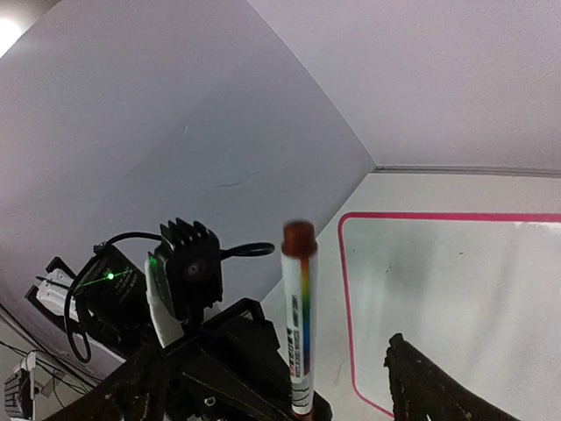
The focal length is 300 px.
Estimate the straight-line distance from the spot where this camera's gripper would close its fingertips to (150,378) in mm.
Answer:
44

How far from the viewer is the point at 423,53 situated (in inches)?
19.45

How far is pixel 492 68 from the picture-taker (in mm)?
398

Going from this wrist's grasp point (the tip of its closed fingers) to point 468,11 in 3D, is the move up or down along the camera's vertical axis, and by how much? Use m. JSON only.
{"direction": "up", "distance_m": 0.379}

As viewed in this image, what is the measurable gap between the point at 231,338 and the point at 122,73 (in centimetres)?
68.4

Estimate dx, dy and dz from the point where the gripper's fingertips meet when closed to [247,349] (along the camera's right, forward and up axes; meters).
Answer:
(-0.018, 0.075, -0.032)

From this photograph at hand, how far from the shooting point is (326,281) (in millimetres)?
680

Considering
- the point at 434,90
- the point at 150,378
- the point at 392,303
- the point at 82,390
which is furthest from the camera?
the point at 82,390

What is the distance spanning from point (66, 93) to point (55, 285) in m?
0.461

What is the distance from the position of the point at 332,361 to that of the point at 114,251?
0.432m

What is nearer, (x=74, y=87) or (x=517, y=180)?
(x=517, y=180)

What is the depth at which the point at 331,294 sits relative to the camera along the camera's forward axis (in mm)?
635

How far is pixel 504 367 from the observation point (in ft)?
0.619

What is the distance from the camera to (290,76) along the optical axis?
79.6 centimetres

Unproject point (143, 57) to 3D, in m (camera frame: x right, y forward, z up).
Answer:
(-0.319, 0.626, 0.376)

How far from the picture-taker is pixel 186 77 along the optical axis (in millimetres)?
678

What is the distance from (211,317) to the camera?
20.0cm

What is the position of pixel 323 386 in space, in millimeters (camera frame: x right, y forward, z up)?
(86, 466, -306)

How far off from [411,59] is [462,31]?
0.481 feet

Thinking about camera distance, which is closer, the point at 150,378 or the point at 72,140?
the point at 150,378

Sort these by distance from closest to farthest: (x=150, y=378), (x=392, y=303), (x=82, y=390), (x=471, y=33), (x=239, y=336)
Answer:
(x=150, y=378) < (x=239, y=336) < (x=392, y=303) < (x=471, y=33) < (x=82, y=390)

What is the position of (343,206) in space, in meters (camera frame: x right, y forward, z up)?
(0.202, 0.871, 0.015)

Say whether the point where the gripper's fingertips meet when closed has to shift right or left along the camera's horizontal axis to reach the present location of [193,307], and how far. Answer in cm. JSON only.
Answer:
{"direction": "left", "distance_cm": 5.1}

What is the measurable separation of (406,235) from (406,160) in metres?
0.638

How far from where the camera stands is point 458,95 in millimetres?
506

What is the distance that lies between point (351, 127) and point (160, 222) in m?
0.622

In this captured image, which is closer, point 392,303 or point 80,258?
point 392,303
